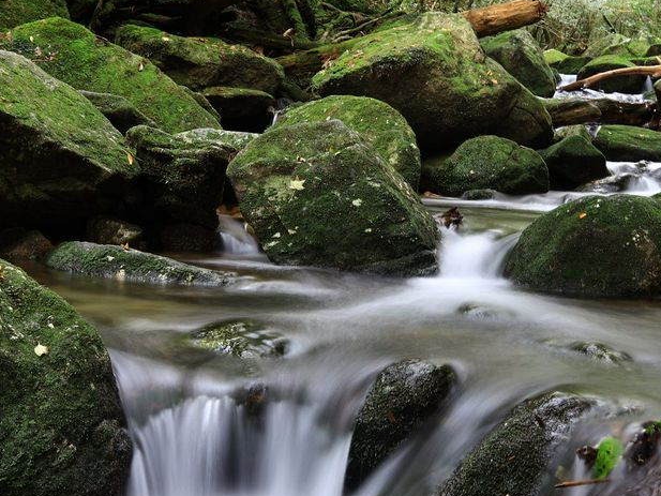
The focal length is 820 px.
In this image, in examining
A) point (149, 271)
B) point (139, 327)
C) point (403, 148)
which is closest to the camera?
point (139, 327)

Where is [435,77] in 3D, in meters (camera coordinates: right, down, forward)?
(1.34, -2.18, 10.40)

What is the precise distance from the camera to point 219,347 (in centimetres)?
424

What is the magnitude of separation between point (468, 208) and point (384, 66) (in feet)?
8.20

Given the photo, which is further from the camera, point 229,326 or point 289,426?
point 229,326

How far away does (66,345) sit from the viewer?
3.25 meters

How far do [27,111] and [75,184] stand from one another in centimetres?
64

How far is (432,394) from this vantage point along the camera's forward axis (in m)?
3.62

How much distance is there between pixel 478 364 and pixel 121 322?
1933mm

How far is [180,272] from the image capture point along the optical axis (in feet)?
19.3

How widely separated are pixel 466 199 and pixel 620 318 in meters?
4.82

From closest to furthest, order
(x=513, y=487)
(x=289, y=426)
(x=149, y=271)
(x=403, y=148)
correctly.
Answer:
1. (x=513, y=487)
2. (x=289, y=426)
3. (x=149, y=271)
4. (x=403, y=148)

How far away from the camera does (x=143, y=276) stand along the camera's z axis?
5827 millimetres

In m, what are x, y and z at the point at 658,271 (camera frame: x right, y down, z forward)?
(2.29, 0.17, 5.59)

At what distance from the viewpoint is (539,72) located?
15.9 m

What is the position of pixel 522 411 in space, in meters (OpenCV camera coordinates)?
(0.77, 0.66, 3.28)

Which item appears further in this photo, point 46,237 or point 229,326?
point 46,237

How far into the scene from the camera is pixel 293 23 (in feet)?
48.3

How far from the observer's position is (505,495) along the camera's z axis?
297cm

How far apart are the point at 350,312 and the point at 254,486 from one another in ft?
5.72

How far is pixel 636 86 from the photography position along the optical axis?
1793 centimetres

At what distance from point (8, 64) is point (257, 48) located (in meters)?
7.47

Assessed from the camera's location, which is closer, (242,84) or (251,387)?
(251,387)
